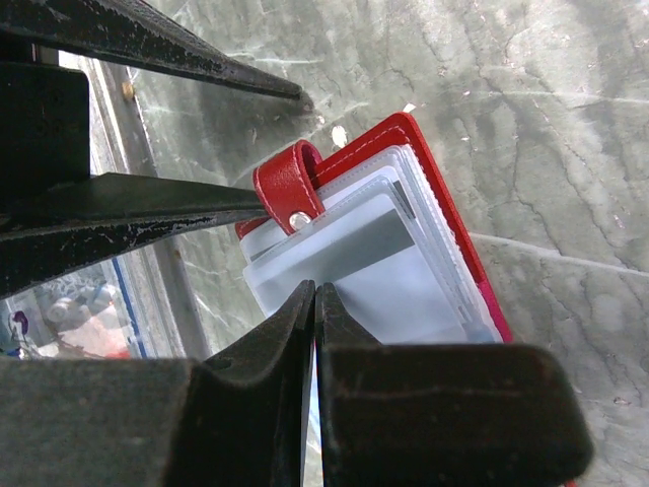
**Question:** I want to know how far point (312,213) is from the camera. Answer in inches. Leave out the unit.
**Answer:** 5.7

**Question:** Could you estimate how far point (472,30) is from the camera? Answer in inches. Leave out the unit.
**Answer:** 4.3

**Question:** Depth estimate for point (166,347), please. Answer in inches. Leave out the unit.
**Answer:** 11.0

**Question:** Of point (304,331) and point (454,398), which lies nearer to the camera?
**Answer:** point (454,398)

